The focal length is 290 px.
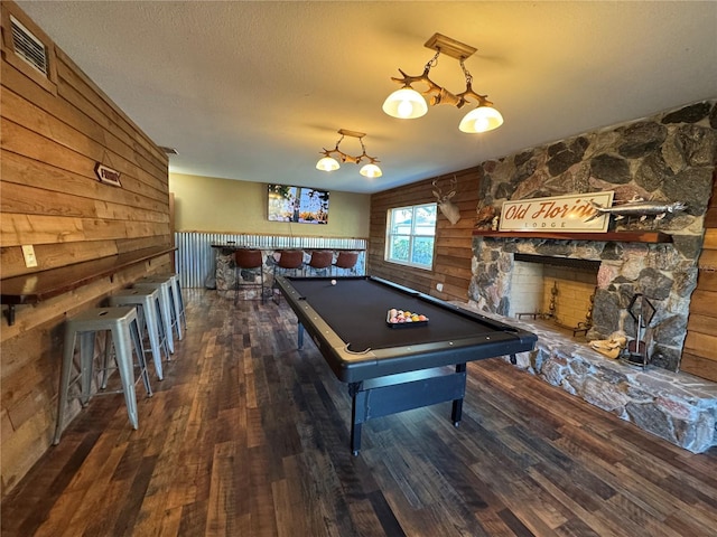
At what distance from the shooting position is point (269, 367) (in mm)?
2814

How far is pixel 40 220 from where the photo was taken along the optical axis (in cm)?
165

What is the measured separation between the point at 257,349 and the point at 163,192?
2.81 metres

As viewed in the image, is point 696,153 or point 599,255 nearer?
point 696,153

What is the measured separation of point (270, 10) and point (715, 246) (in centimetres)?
328

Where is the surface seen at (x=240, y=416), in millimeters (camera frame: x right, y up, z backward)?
(-832, -1044, -2070)

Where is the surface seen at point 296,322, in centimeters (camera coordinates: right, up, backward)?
(-87, -76, -414)

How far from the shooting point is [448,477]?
5.39 feet

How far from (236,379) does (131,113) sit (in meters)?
2.68

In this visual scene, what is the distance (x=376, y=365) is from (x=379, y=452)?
0.78m

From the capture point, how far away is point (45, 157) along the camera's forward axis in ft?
5.54

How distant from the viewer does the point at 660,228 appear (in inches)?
93.5

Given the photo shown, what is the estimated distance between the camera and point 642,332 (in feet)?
8.09

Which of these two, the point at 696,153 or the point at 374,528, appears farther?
the point at 696,153

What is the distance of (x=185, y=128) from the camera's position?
3.16 m

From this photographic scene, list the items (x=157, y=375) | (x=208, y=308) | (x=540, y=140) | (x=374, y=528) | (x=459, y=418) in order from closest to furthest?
(x=374, y=528) → (x=459, y=418) → (x=157, y=375) → (x=540, y=140) → (x=208, y=308)

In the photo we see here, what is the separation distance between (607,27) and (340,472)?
2.67 meters

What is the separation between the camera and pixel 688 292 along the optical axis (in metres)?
2.25

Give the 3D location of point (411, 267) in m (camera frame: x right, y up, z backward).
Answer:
(1.07, 0.01, -5.89)

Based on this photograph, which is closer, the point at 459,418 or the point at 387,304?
the point at 459,418

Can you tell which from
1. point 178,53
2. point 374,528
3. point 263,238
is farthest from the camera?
point 263,238

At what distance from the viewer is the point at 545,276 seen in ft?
12.5

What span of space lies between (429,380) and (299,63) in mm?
2202
